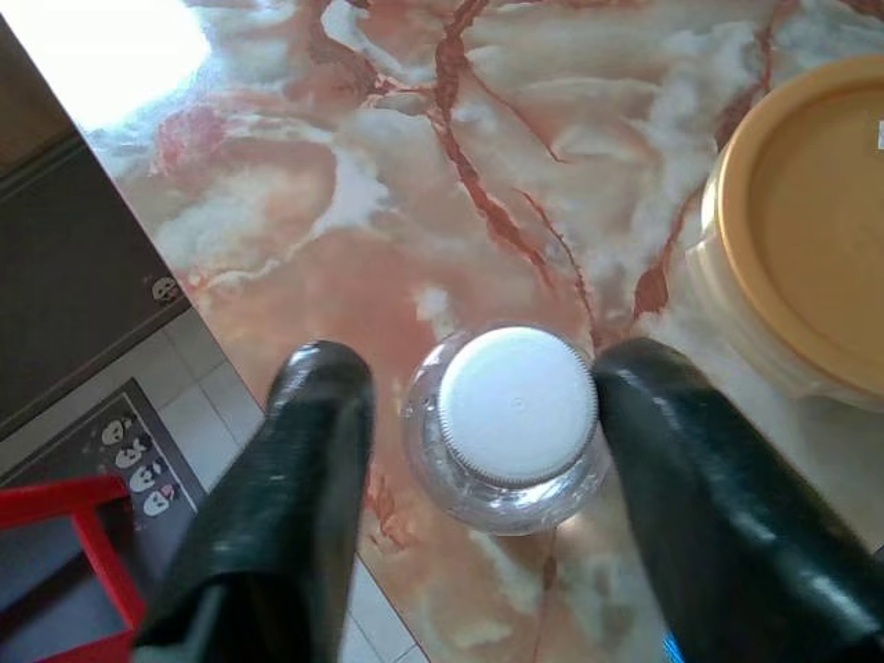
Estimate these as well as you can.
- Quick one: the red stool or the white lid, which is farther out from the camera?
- the red stool
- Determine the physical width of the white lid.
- 2.6 cm
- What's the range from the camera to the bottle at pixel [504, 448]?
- 9.2 cm
